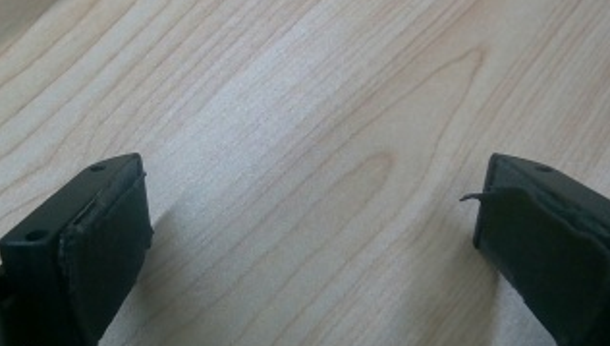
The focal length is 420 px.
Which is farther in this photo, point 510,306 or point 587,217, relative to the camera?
point 510,306

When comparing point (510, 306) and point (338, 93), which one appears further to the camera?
point (338, 93)

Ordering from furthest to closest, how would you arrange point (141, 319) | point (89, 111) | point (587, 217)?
point (89, 111), point (141, 319), point (587, 217)

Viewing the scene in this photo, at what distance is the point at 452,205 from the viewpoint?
10.8cm

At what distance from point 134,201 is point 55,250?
0.026 m

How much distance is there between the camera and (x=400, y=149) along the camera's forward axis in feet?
0.374

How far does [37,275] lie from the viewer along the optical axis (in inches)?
2.31

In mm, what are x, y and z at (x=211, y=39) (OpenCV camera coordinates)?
(-29, -41, 128)

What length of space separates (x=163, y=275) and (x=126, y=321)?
0.013 meters

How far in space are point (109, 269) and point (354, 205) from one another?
5.9 centimetres

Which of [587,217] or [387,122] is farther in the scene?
[387,122]

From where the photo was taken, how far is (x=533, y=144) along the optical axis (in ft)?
0.383

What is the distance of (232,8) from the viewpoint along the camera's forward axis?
13.4 cm

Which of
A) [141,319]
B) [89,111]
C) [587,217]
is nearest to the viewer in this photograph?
[587,217]

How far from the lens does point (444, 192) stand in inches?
4.30

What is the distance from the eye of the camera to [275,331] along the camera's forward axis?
92 mm

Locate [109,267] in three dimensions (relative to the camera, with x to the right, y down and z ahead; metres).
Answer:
(-0.035, 0.017, 0.072)

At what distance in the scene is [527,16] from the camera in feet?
0.452

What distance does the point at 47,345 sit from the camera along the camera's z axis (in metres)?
0.062

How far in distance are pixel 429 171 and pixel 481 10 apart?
0.062 metres

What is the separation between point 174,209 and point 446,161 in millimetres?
72

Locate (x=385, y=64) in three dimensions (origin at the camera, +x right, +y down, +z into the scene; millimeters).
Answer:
(24, -32, 126)

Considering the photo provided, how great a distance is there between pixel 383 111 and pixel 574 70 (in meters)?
0.060
